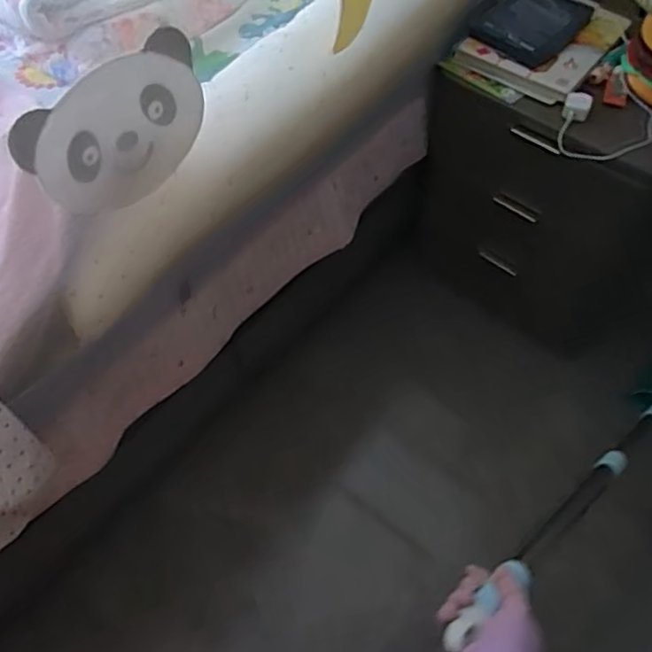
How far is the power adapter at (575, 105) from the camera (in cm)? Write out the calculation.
Edges: (562, 107), (591, 107)
True size ~ 5.1 cm
Size in pixels = 591 - 562 = 29 px
Focal length ~ 580 px
Distance from the camera = focal length * true size / size in pixels = 580 * 5.1 / 29 = 102.0 cm
